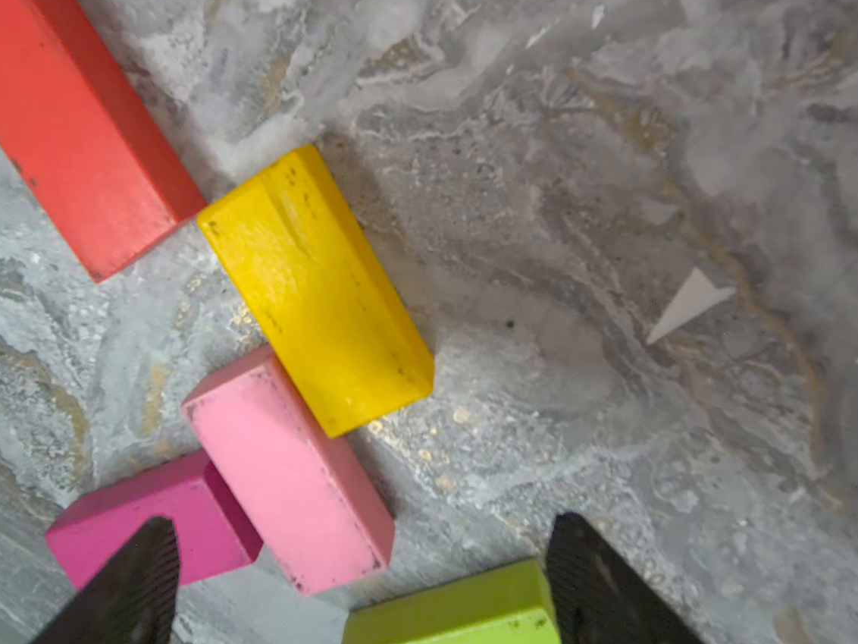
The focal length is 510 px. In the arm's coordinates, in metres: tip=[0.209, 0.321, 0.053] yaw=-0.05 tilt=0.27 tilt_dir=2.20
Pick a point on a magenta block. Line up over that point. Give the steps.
Magenta block: at (201, 531)
Spot straight below the gripper: (397, 421)
Gap right in the picture ≈ -0.050 m
Gap up in the picture ≈ -0.029 m
Picture right, in the arm's axes = (cos(yaw), sin(yaw)) = (cos(-0.05), sin(-0.05)) = (0.999, -0.050)
Picture up, in the arm's axes = (-sin(yaw), cos(yaw)) = (0.050, 0.999)
Move = gap right × picture right + gap up × picture up = -0.050 × (0.999, -0.050) + (-0.029) × (0.050, 0.999) = (-0.051, -0.026) m
New position = tip + move = (0.209, 0.321) + (-0.051, -0.026) = (0.158, 0.295) m
Distance to move = √((-0.051)² + (-0.026)²) = 0.057 m
Lined up before moving (within 0.02 m)? 0.057 ≥ 0.02, so no
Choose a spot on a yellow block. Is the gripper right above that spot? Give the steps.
Yellow block: at (315, 287)
Spot straight below the gripper: (397, 421)
Gap right in the picture ≈ -0.017 m
Gap up in the picture ≈ 0.038 m
Picture right, in the arm's axes = (cos(yaw), sin(yaw)) = (cos(-0.05), sin(-0.05)) = (0.999, -0.050)
Picture up, in the arm's axes = (-sin(yaw), cos(yaw)) = (0.050, 0.999)
Move = gap right × picture right + gap up × picture up = -0.017 × (0.999, -0.050) + 0.038 × (0.050, 0.999) = (-0.015, 0.039) m
New position = tip + move = (0.209, 0.321) + (-0.015, 0.039) = (0.194, 0.360) m
Distance to move = √((-0.015)² + 0.039²) = 0.042 m
Lined up (within 0.02 m)? 0.042 ≥ 0.02, so no
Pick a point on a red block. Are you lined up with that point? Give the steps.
Red block: at (66, 123)
Spot straight below the gripper: (397, 421)
Gap right in the picture ≈ -0.073 m
Gap up in the picture ≈ 0.070 m
Picture right, in the arm's axes = (cos(yaw), sin(yaw)) = (cos(-0.05), sin(-0.05)) = (0.999, -0.050)
Picture up, in the arm's axes = (-sin(yaw), cos(yaw)) = (0.050, 0.999)
Move = gap right × picture right + gap up × picture up = -0.073 × (0.999, -0.050) + 0.070 × (0.050, 0.999) = (-0.069, 0.074) m
New position = tip + move = (0.209, 0.321) + (-0.069, 0.074) = (0.140, 0.395) m
Distance to move = √((-0.069)² + 0.074²) = 0.101 m
Lined up (within 0.02 m)? 0.101 ≥ 0.02, so no
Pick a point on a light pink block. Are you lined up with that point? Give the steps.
Light pink block: at (290, 469)
Spot straight below the gripper: (397, 421)
Gap right in the picture ≈ -0.025 m
Gap up in the picture ≈ -0.007 m
Picture right, in the arm's axes = (cos(yaw), sin(yaw)) = (cos(-0.05), sin(-0.05)) = (0.999, -0.050)
Picture up, in the arm's axes = (-sin(yaw), cos(yaw)) = (0.050, 0.999)
Move = gap right × picture right + gap up × picture up = -0.025 × (0.999, -0.050) + (-0.007) × (0.050, 0.999) = (-0.025, -0.006) m
New position = tip + move = (0.209, 0.321) + (-0.025, -0.006) = (0.184, 0.315) m
Distance to move = √((-0.025)² + (-0.006)²) = 0.026 m
Lined up (within 0.02 m)? 0.026 ≥ 0.02, so no
